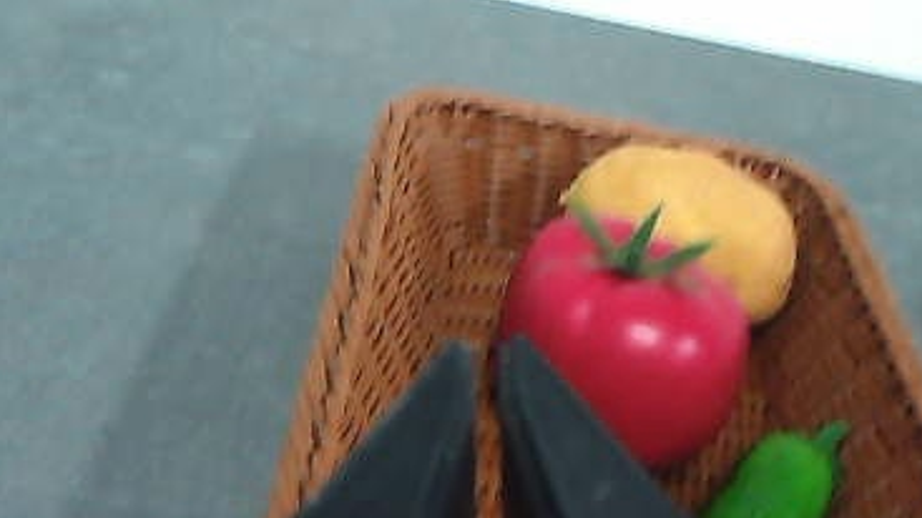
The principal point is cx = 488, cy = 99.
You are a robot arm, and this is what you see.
Q: Describe the green pepper's position with the gripper's fingertips as the reference point: three values x, y, z in centimetres, camera axes x forward, y right, z up.
A: [21.0, 8.0, -9.1]
